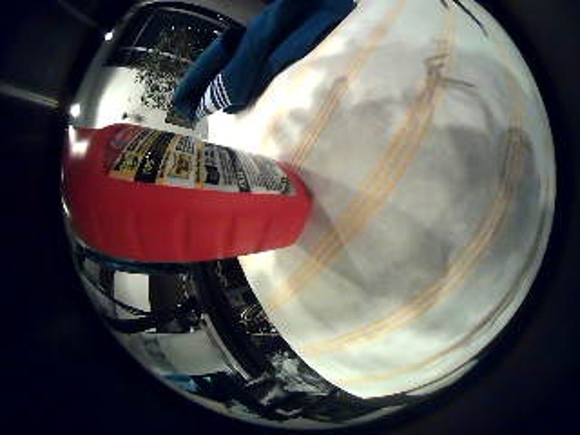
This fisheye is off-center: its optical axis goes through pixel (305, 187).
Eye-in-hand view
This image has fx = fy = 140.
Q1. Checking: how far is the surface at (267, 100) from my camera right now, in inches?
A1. 6.8 inches, roughly.

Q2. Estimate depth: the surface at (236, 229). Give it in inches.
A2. 2.0 inches from the camera.

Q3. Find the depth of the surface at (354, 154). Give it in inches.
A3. It's 3.4 inches away.

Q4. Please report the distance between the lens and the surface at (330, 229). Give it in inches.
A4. Somewhere near 3.5 inches.

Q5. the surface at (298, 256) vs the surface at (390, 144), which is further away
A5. The surface at (298, 256), I'd say.

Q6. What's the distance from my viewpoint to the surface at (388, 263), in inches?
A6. The camera is 2.5 inches from the surface at (388, 263).

